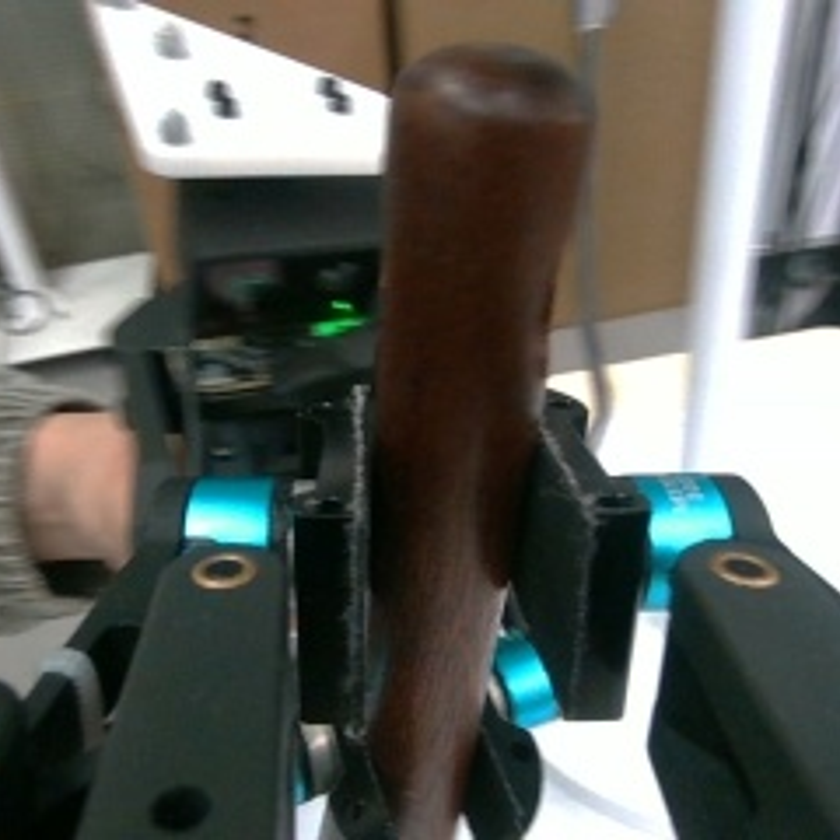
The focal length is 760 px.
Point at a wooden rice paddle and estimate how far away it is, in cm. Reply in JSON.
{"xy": [495, 113], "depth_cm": 6.4}
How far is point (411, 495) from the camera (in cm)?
8.4
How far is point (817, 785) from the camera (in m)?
0.05
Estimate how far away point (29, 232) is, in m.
2.43
